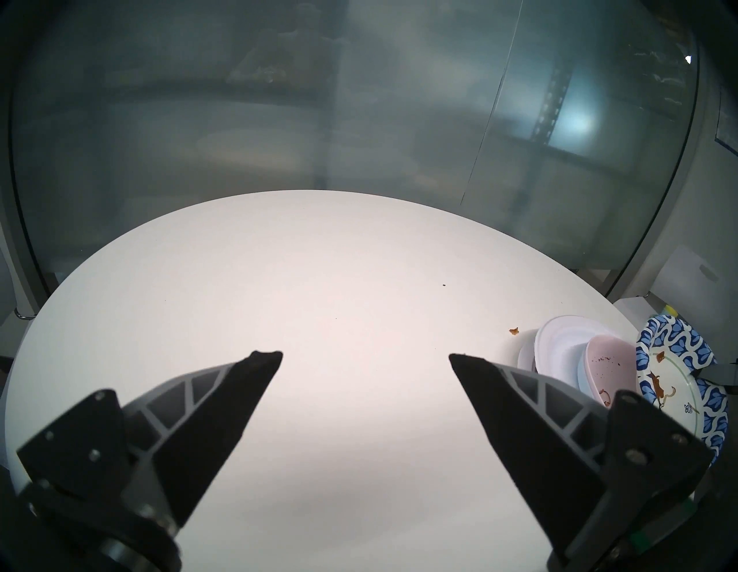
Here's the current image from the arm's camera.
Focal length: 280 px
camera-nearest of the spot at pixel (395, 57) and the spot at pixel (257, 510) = the spot at pixel (257, 510)
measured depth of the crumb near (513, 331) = 0.370m
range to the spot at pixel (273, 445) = 0.201m
